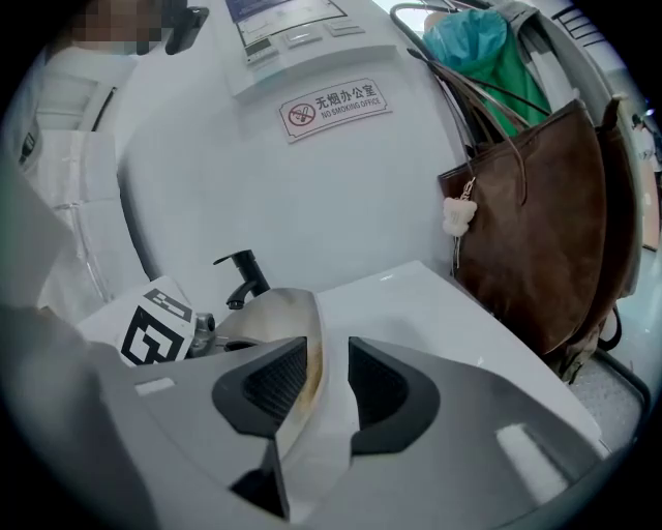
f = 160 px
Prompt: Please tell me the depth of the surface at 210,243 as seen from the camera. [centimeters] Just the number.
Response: 38.3

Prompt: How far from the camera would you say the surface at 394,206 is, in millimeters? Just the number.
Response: 340

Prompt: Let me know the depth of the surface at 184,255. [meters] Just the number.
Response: 0.394

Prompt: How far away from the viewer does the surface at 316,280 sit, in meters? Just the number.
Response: 0.398

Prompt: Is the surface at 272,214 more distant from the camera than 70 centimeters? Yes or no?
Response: no

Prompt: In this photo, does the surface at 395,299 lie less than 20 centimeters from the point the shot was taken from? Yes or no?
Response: no

